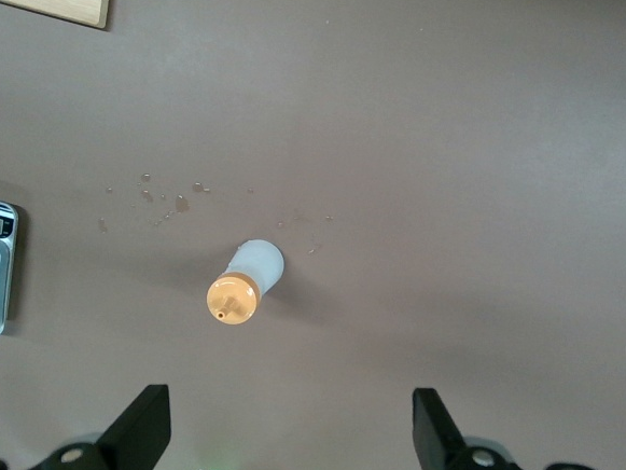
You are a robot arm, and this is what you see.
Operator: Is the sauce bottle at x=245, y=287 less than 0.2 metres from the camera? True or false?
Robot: false
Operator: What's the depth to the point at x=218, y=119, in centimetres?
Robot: The point at x=218, y=119 appears at a camera distance of 56.3 centimetres.
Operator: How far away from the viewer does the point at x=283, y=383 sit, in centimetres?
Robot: Along the camera's viewing axis, the point at x=283, y=383 is 63.2 centimetres out.
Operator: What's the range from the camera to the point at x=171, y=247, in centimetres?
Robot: The point at x=171, y=247 lies at roughly 60.1 centimetres from the camera.
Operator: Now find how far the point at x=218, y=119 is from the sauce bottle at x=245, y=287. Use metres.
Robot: A string stretched from the sauce bottle at x=245, y=287 to the point at x=218, y=119 would measure 0.252 metres.
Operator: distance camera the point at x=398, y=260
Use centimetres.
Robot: The estimated depth of the point at x=398, y=260 from the camera is 58.5 centimetres.
